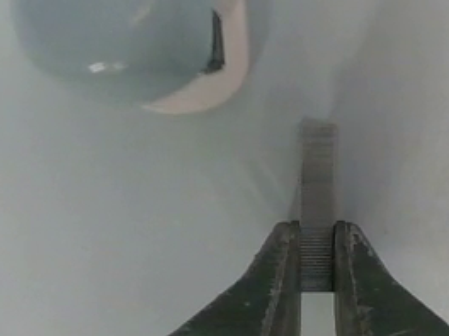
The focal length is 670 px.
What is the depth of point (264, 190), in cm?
15.3
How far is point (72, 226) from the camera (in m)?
0.156
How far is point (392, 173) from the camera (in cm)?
15.1
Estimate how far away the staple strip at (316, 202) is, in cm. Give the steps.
Physical span ≈ 3.9 cm
Edges: (316, 119), (316, 291)
Apparent span = 291 - 119 = 172 px
Distance = focal length × physical span / apparent span = 670 × 3.9 / 172 = 15.2 cm
